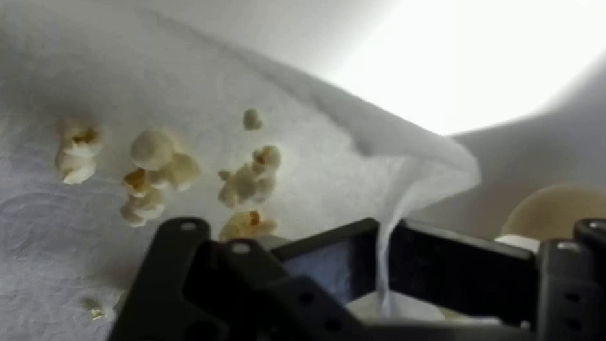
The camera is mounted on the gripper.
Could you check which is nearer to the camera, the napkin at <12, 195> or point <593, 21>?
point <593, 21>
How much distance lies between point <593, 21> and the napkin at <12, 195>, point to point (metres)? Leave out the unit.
0.220
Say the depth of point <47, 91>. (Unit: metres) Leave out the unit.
0.164
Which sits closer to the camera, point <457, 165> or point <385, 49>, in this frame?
point <385, 49>
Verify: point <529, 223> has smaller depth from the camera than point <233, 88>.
No
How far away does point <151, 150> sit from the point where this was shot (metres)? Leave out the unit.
0.175
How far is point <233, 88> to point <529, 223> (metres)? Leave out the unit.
0.129
